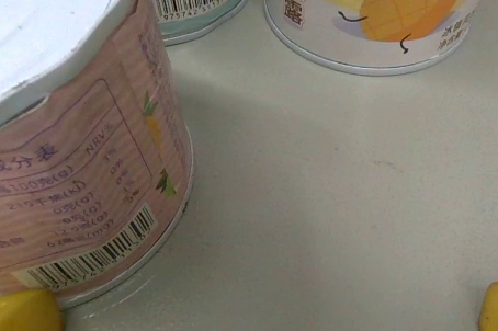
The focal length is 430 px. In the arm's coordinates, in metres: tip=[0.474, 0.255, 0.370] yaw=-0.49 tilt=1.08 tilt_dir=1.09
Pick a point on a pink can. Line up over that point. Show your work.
Pink can: at (35, 101)
Where the gripper would land: (273, 313)
Gap right in the picture ≈ -0.032 m
Gap up in the picture ≈ 0.013 m
Picture right, in the arm's axes = (cos(yaw), sin(yaw)) = (cos(-0.49), sin(-0.49)) = (0.882, -0.471)
Picture up, in the arm's axes = (-sin(yaw), cos(yaw)) = (0.471, 0.882)
Move = gap right × picture right + gap up × picture up = -0.032 × (0.882, -0.471) + 0.013 × (0.471, 0.882) = (-0.022, 0.027) m
Target = tip + move = (0.474, 0.255) + (-0.022, 0.027) = (0.452, 0.282) m
Length of the move = √((-0.022)² + 0.027²) = 0.035 m
Lined up already (within 0.02 m)? 0.035 ≥ 0.02, so no
